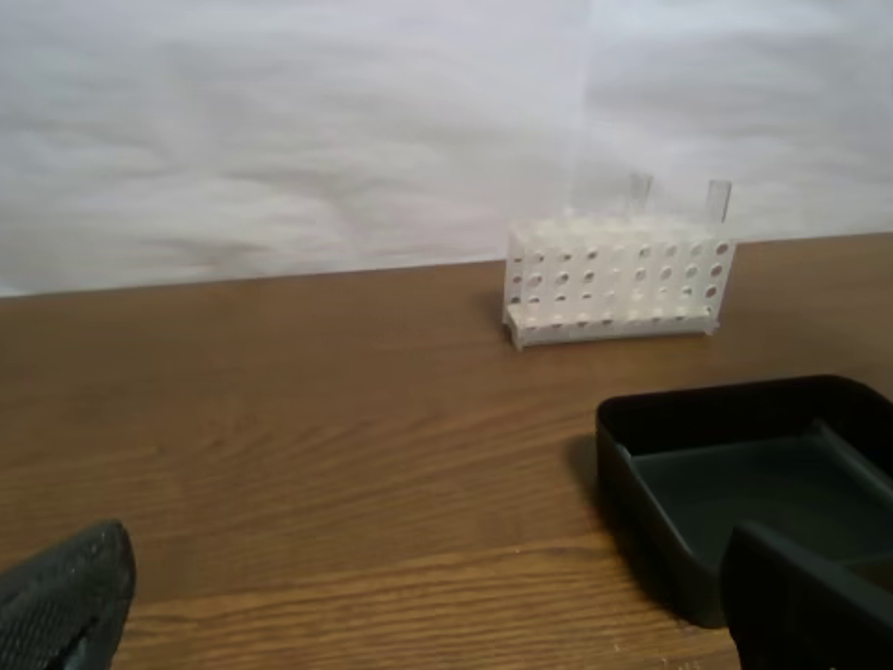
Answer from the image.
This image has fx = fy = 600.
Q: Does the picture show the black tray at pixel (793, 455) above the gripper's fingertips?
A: yes
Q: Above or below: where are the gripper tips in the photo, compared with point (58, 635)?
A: above
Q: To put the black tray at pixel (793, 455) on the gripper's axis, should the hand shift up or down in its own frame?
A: down
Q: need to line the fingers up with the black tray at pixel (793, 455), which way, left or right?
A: right
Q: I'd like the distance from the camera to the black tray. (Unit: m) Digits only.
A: 0.379
